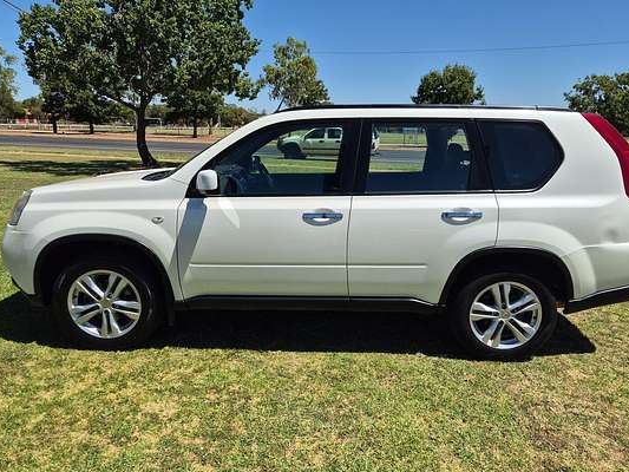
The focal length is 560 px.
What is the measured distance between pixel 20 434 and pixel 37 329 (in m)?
1.63

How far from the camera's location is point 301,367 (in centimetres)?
394

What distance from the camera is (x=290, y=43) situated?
4701cm

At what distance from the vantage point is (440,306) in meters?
3.96

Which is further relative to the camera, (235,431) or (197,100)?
(197,100)

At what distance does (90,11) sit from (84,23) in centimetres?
39

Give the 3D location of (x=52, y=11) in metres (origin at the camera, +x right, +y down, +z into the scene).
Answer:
(-7.96, -6.83, 17.14)

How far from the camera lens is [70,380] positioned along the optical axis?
3.71 m

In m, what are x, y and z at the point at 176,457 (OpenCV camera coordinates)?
(-0.72, 1.15, 2.91)

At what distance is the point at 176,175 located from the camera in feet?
13.0

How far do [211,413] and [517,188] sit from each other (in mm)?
2471

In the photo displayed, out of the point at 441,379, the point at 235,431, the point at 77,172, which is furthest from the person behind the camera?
the point at 77,172

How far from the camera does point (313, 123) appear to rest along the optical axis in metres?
3.99

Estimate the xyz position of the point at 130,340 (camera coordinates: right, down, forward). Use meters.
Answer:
(-1.36, 0.77, 4.15)

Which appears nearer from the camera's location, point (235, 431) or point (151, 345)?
point (235, 431)

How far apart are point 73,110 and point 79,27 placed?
145 feet

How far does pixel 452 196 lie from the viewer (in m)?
3.80

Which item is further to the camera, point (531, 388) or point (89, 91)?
point (89, 91)

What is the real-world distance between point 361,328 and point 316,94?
4864 cm

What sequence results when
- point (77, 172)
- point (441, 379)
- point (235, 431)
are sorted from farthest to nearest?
point (77, 172)
point (441, 379)
point (235, 431)

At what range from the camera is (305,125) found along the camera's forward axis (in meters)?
4.00

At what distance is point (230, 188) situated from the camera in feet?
12.9

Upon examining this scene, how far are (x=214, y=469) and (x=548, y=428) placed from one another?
74.1 inches
